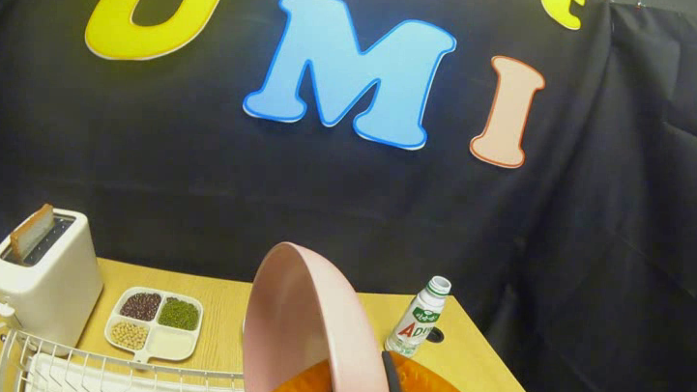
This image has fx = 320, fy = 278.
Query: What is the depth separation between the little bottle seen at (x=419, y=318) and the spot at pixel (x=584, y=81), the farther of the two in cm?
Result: 20.3 centimetres
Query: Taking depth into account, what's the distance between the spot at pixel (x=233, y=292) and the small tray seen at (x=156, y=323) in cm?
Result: 19.7 centimetres
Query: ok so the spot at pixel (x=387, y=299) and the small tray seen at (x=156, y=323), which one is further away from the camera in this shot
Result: the spot at pixel (x=387, y=299)
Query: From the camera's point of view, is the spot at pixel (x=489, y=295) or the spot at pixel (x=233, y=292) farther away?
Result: the spot at pixel (x=489, y=295)
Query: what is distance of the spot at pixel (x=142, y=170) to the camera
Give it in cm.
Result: 50.8 centimetres
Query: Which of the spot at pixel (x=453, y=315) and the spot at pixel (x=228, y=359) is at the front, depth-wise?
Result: the spot at pixel (x=228, y=359)
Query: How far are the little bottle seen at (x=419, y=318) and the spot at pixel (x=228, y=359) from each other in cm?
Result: 31.4 centimetres
